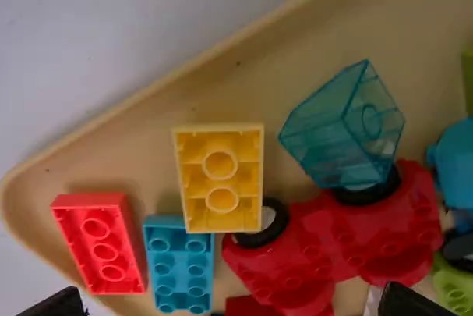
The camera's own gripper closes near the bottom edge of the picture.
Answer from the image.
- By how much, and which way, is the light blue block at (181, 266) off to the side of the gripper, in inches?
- 1.0 in to the left
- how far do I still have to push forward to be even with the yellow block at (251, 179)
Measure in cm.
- about 4.3 cm
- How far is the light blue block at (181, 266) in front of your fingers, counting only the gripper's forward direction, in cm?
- about 4.9 cm
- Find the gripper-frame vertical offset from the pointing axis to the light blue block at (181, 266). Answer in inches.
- 1.1 in down
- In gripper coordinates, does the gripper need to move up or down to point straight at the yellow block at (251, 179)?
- up
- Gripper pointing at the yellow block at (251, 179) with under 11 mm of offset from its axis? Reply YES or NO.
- NO
